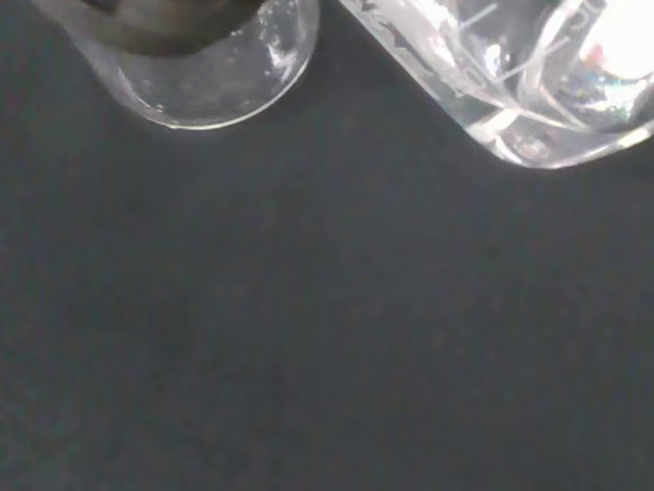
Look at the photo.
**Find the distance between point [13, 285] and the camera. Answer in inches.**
The z-distance from the camera to point [13, 285] is 10.1 inches.

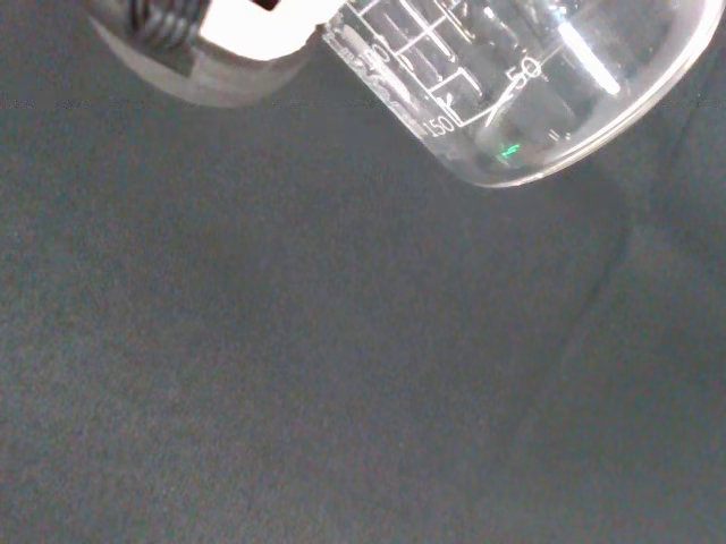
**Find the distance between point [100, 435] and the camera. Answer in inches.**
The z-distance from the camera to point [100, 435] is 10.0 inches.

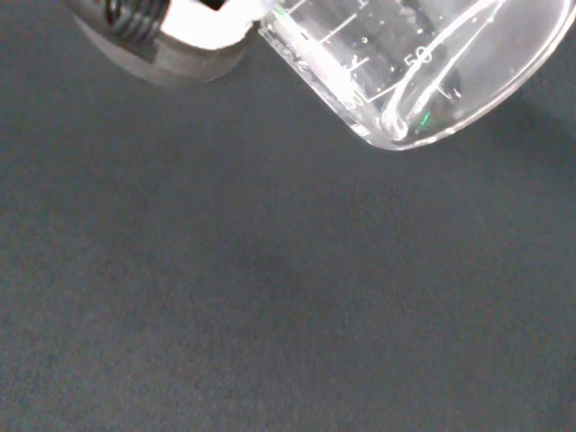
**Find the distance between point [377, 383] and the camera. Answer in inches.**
The z-distance from the camera to point [377, 383] is 10.1 inches.

